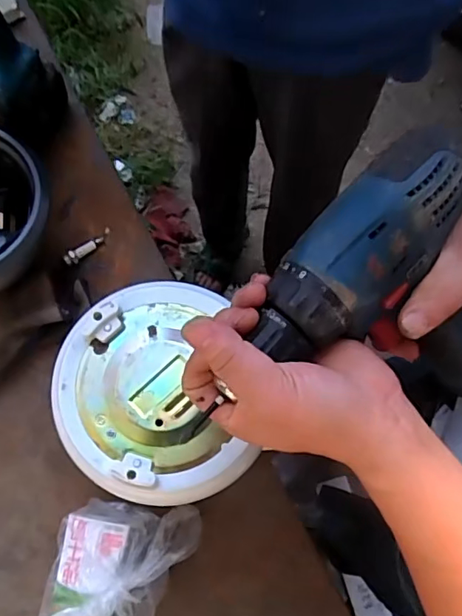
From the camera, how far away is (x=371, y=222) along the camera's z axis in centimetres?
29.4

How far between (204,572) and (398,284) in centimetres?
36.3

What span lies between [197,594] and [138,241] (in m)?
0.398

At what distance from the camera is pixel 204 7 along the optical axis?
71.8 centimetres

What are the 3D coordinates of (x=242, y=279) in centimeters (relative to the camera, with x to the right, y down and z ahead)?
(2.6, -6.0, 149.7)

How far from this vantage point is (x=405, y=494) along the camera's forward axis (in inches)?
11.17

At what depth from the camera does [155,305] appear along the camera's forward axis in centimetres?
43.8

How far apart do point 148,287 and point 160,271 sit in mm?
188

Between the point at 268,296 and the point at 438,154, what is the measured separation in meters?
0.113

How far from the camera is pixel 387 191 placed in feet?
0.981

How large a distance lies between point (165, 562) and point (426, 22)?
0.654 metres

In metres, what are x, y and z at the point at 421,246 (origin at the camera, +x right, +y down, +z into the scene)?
(0.104, -0.029, 0.310)

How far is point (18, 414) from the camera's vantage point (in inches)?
21.90

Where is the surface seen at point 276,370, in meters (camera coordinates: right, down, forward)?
(0.023, 0.036, 0.275)

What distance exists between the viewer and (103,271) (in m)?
0.616

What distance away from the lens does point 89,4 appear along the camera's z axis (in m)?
1.818

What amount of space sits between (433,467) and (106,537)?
1.051 ft

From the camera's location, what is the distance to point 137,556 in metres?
0.455
